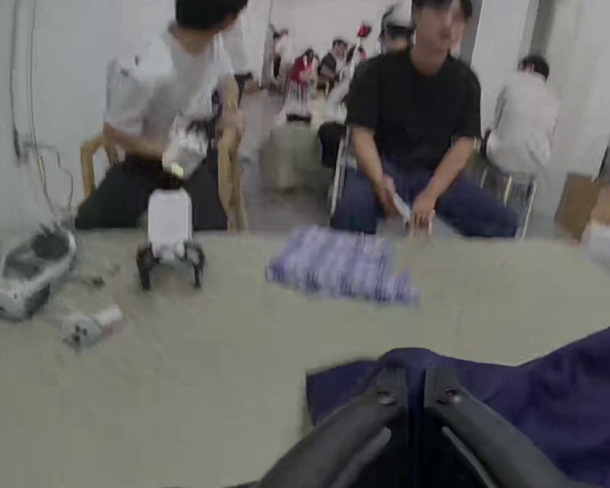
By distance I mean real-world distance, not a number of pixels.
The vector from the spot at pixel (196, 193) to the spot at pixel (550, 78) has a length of 3403mm.
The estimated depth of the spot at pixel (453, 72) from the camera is 1080mm.
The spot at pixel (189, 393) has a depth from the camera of 529mm.
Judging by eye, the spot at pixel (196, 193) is 1106mm from the camera.
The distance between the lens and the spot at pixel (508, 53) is 3057mm.
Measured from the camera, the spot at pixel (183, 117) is 1134mm away.
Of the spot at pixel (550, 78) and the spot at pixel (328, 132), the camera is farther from the spot at pixel (550, 78).
